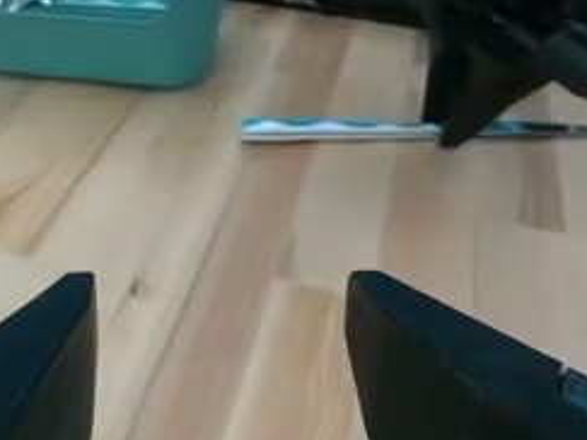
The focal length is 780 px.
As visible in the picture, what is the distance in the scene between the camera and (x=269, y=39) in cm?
54.5

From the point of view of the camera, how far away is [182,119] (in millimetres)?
455

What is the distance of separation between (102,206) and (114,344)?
0.298ft

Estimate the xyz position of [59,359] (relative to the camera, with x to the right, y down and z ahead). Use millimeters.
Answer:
(-23, 14, 76)

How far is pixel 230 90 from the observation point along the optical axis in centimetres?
48.6

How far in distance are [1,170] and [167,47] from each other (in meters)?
0.125

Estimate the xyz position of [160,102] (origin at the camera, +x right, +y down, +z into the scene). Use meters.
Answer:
(-0.081, -0.071, 0.467)

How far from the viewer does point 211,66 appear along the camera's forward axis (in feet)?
1.663

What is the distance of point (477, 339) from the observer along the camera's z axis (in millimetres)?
87

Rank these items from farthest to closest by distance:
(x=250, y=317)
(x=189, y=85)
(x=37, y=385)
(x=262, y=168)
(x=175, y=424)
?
(x=189, y=85) > (x=262, y=168) > (x=250, y=317) > (x=175, y=424) > (x=37, y=385)

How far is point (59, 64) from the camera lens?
459 mm

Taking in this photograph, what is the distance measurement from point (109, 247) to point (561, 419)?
310 mm

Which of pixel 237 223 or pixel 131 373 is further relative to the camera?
pixel 237 223

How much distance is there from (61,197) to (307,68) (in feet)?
0.669

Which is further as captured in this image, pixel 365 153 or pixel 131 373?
pixel 365 153

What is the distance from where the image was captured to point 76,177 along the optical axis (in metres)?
0.399

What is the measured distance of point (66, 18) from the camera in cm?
43.8

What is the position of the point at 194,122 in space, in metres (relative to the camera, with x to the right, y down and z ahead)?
(-0.059, -0.057, 0.454)

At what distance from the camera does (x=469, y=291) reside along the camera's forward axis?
14.72 inches

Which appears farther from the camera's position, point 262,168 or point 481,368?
point 262,168

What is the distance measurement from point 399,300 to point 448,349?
14mm

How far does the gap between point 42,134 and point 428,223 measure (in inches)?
8.42

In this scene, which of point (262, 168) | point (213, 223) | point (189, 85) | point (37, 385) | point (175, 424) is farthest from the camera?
point (189, 85)
